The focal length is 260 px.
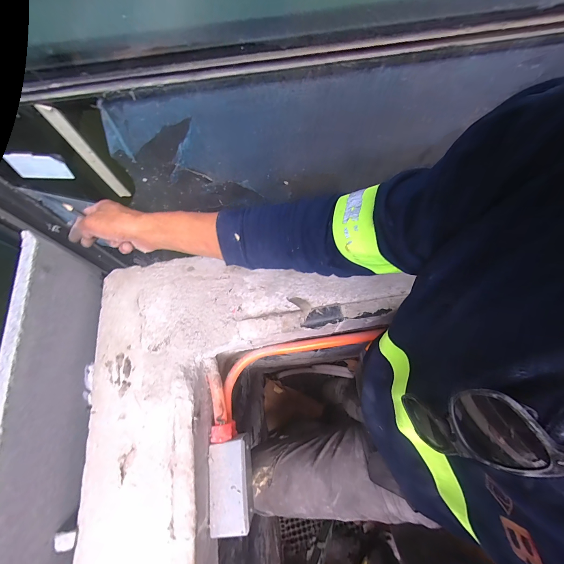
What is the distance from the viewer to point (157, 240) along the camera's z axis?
390 mm

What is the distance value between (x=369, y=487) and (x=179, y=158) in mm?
715

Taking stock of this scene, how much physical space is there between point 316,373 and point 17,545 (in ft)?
4.12

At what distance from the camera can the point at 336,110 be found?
49.9 cm

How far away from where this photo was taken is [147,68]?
1.255 feet

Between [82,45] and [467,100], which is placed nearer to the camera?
[82,45]

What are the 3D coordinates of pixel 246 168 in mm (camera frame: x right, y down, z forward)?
(-81, -255, 586)

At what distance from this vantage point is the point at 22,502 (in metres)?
0.28

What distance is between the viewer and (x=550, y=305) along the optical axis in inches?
5.90

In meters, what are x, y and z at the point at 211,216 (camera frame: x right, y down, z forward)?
(-0.099, -0.092, 0.367)

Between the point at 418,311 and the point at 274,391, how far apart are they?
124.1 centimetres

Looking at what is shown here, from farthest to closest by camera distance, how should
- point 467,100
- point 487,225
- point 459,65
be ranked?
point 467,100
point 459,65
point 487,225

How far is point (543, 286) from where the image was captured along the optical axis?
153 mm

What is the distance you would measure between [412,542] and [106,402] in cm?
73.9

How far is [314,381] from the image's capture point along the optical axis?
141.2cm

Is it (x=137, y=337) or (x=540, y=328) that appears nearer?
(x=540, y=328)

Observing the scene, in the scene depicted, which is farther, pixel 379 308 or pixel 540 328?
pixel 379 308

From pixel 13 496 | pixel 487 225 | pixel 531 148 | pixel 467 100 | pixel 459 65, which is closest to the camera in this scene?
pixel 531 148

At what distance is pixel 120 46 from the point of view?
35.6cm

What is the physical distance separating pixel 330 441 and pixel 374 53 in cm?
69.1

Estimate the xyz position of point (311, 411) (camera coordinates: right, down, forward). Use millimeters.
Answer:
(154, 670, 1350)

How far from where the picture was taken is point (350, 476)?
1.538 ft

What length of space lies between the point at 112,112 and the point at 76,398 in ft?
1.49
